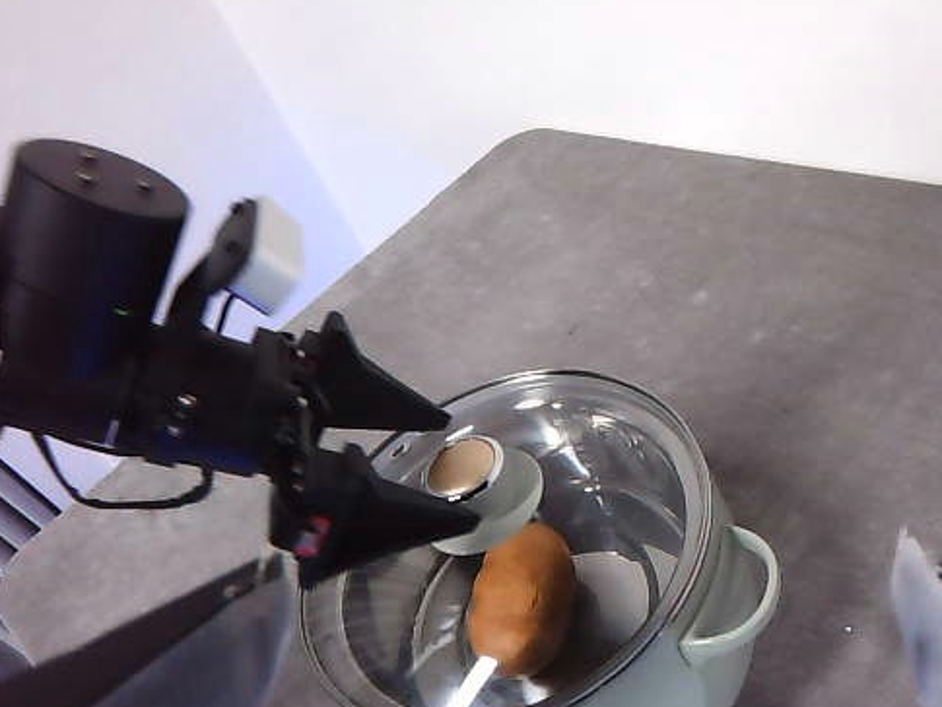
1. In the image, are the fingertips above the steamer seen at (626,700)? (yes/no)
yes
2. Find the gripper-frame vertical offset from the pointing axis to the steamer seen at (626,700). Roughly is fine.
8 inches down
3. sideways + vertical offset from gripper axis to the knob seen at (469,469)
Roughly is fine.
3 inches to the left / 5 inches down
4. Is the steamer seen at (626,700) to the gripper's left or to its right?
right
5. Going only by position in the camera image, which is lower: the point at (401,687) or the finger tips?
the point at (401,687)
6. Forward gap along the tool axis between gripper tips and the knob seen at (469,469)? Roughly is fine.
12 inches
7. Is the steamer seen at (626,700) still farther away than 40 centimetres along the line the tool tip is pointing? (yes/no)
no
